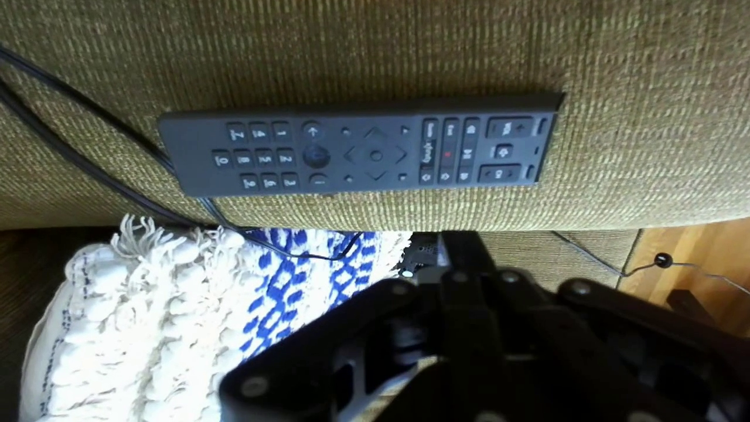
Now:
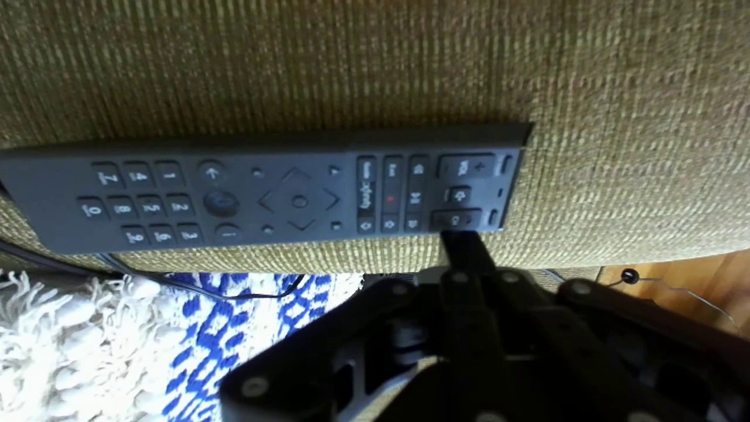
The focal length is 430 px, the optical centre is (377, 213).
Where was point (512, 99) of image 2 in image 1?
[547, 74]
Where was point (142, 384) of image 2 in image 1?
[226, 322]
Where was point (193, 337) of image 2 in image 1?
[265, 288]
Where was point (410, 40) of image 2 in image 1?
[466, 26]
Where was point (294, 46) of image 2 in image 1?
[374, 33]
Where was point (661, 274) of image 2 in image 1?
[699, 259]
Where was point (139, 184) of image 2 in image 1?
[258, 140]
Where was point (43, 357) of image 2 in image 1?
[163, 286]
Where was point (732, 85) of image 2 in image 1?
[736, 60]
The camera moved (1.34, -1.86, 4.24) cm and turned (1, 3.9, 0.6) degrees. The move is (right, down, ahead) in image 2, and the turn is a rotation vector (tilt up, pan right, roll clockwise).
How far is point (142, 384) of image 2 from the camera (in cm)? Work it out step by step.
Match in image 1: (226, 322)
Lens distortion: small
With the camera's turn undone = (226, 322) rotated by (-1, -3.9, -0.6) degrees = (193, 335)
Parallax in x = 193 - 142 = 51 px
Pixels from centre = 193 - 377 = -184 px
Depth = (focal length * move right - pixels from centre * move ahead) / parallax = (430 * 1.34 - (-184) * 4.24) / 51 = (576.2 - (-780.16)) / 51 = 1356.36 / 51 = 26.6 cm
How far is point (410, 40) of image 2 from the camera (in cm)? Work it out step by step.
Match in image 1: (466, 26)
Lens distortion: small
With the camera's turn undone = (466, 26) rotated by (-1, -3.9, -0.6) degrees = (433, 36)
Parallax in x = 433 - 410 = 23 px
Pixels from centre = 433 - 377 = 56 px
Depth = (focal length * move right - pixels from centre * move ahead) / parallax = (430 * 1.34 - 56 * 4.24) / 23 = (576.2 - 237.44) / 23 = 338.76 / 23 = 14.7 cm
